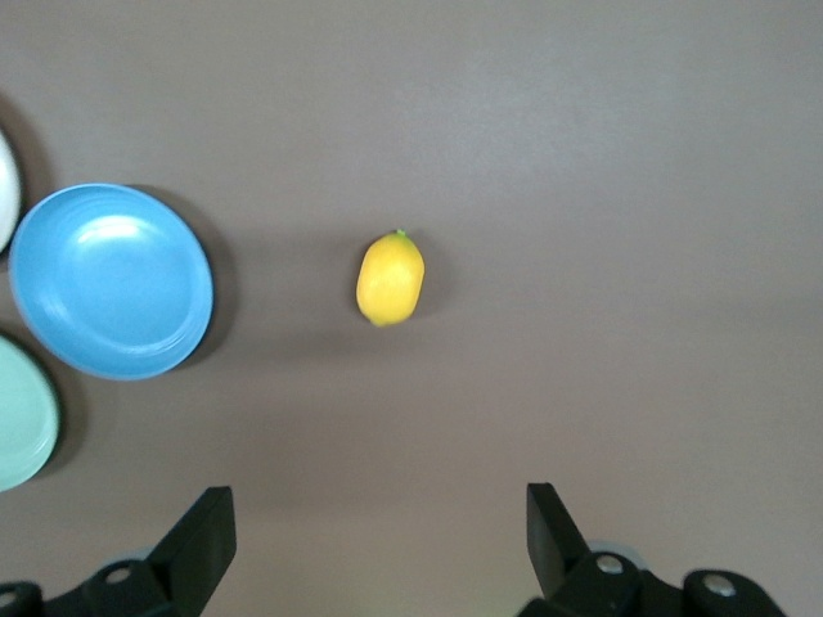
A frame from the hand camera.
When carrying the blue plate at (112, 288) past obstacles, does the arm need less clearance than with the lemon?
Answer: no
If the lemon and the blue plate at (112, 288) were moved into a crowded drawer, which would need the smaller clear patch, the lemon or the blue plate at (112, 288)?
Answer: the lemon
Scanning this image right to left, as in Arabic, would you reach the blue plate at (112, 288) after or before the centre?
Answer: after
